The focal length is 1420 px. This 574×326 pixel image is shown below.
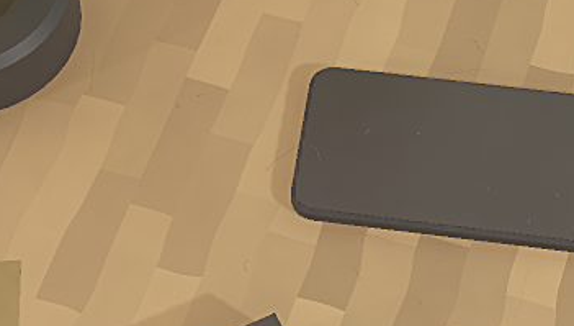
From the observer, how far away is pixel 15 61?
1.946 feet

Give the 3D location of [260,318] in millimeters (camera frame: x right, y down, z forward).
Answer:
(-10, 62, 565)

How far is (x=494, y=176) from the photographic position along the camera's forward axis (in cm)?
58.6

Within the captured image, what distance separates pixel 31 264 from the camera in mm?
579

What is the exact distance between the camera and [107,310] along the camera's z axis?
0.568m

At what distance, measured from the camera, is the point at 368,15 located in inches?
25.17

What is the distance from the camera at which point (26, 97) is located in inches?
24.23

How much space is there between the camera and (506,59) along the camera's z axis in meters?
0.625

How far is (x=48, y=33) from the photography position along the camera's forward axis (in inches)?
23.61

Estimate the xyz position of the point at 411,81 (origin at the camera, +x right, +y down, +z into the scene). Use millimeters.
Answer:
(53, -35, 611)

